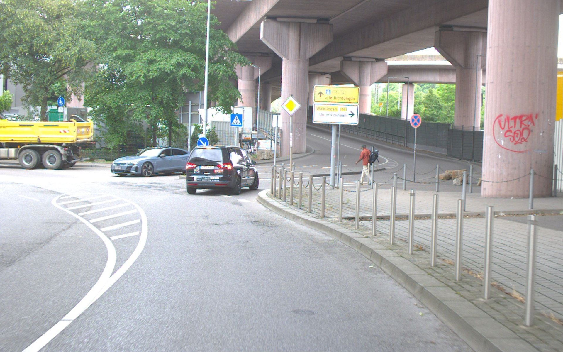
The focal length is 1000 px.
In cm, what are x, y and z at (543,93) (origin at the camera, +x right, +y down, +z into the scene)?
(730, -217, 2782)

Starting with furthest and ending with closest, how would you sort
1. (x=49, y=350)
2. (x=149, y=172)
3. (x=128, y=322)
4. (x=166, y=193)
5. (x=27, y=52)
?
(x=27, y=52) → (x=149, y=172) → (x=166, y=193) → (x=128, y=322) → (x=49, y=350)

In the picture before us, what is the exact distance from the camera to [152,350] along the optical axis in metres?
7.94

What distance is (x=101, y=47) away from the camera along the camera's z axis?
6063cm

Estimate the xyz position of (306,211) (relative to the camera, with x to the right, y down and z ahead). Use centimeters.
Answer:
(63, 93, 2392)

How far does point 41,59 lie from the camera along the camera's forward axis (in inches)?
2378

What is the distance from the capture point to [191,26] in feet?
201

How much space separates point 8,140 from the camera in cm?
5554

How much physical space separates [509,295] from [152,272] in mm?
4862

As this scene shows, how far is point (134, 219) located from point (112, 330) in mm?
14274

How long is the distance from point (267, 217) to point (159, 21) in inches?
1475

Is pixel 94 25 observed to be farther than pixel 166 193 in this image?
Yes

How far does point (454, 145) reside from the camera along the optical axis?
256 feet

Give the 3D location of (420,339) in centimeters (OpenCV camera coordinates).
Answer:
(121, 143, 864)

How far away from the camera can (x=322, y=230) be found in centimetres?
2068

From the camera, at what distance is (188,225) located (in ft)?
70.6

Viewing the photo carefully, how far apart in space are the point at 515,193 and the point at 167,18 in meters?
36.9

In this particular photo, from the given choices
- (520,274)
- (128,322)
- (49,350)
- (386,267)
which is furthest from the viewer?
(386,267)

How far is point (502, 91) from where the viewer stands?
93.0 ft

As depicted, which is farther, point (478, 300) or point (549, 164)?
point (549, 164)

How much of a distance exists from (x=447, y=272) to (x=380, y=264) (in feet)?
7.94

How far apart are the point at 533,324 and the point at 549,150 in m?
20.5
